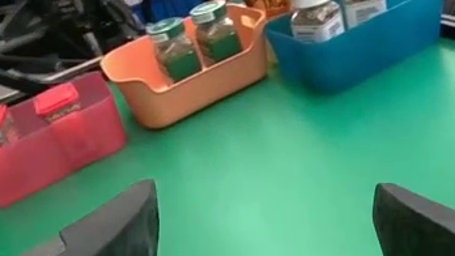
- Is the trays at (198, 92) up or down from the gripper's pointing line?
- down
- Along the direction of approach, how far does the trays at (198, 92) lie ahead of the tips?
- 0.393 m
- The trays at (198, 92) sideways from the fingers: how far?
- 0.048 m left
